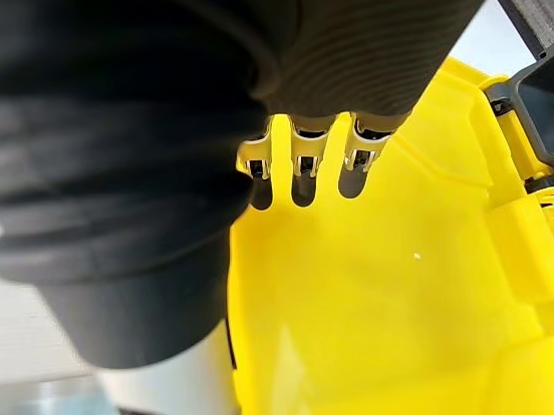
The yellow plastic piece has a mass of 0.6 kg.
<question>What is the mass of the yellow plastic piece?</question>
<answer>0.6 kg</answer>
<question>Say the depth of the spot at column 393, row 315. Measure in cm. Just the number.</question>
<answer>20.3</answer>
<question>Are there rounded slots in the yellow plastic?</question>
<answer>Yes, there are.</answer>
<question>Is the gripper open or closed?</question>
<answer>It isn't possible to tell from this view, as the fingertips can't be seen clearly.</answer>
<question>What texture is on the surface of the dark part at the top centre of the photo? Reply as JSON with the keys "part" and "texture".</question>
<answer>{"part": "dark part at the top centre", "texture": "fine parallel ridges"}</answer>
